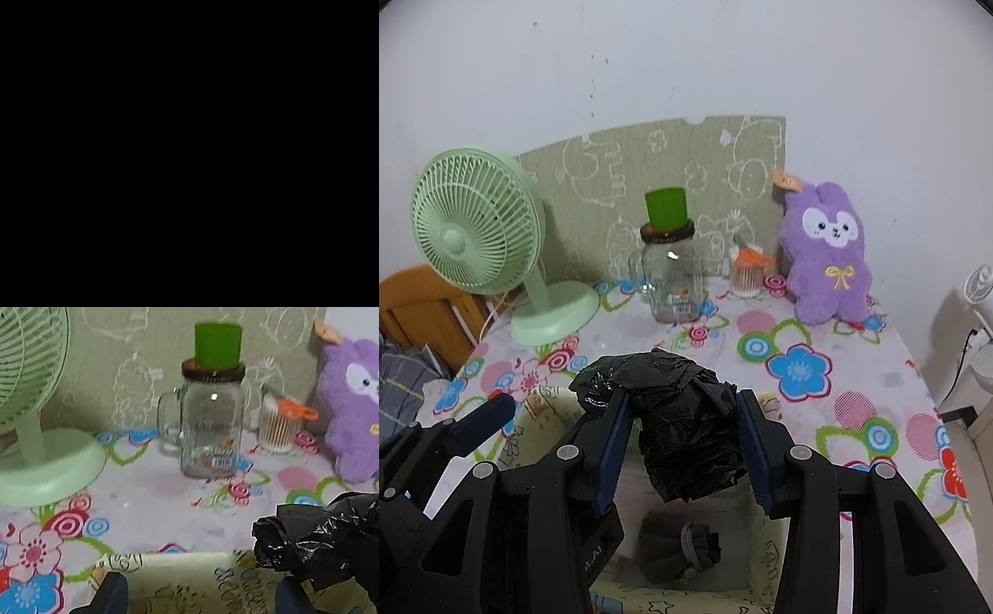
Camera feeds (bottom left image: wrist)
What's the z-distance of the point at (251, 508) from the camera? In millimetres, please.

About 355 millimetres.

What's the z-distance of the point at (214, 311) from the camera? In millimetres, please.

About 420 millimetres.

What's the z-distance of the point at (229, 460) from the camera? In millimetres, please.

About 386 millimetres.

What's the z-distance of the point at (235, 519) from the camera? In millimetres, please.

About 341 millimetres.

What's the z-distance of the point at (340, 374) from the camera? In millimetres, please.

About 396 millimetres.

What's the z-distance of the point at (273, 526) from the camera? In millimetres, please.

About 114 millimetres.

